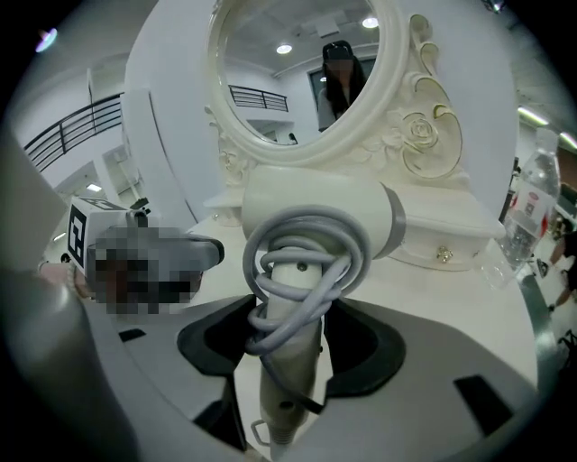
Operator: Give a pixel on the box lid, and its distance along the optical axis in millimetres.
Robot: I can't find the box lid in this picture.
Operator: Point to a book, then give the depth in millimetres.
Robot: I don't see the book anywhere in the frame.
